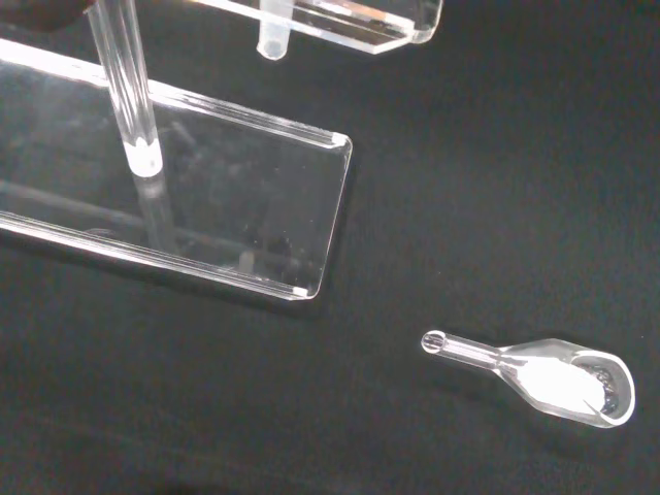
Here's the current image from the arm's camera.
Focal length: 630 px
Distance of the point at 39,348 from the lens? 28.6 cm
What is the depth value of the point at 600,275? 34.9 cm
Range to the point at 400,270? 33.0 cm
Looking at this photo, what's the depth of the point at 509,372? 31.5 cm
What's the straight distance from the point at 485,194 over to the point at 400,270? 7.1 cm
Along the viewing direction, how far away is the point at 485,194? 35.6 cm
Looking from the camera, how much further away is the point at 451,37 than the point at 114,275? 8.9 cm
